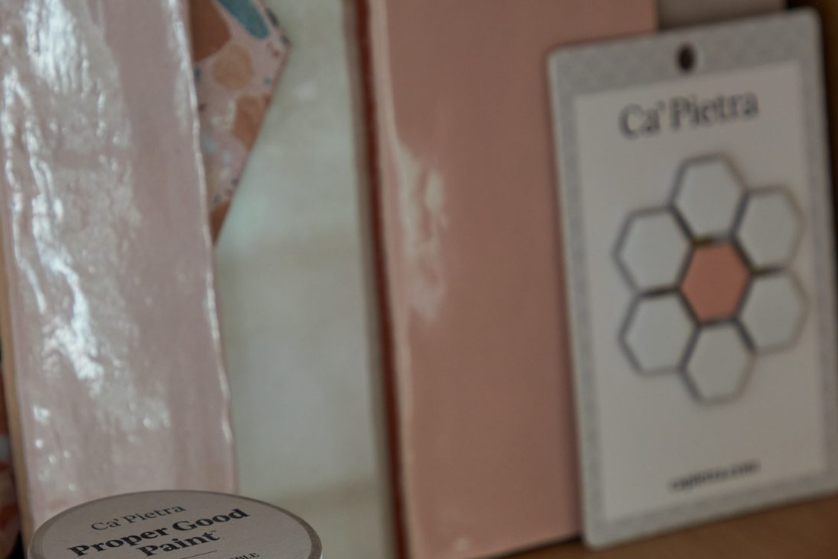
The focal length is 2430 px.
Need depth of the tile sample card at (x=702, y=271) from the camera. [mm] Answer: 768 mm or so.
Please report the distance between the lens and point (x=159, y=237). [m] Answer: That's 0.672 m.
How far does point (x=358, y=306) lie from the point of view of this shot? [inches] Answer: It's roughly 28.8 in from the lens.
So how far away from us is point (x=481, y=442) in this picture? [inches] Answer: That's 29.4 in.
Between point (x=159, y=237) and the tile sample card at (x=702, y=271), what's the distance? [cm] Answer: ~19.0 cm
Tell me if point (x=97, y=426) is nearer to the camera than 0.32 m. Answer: No
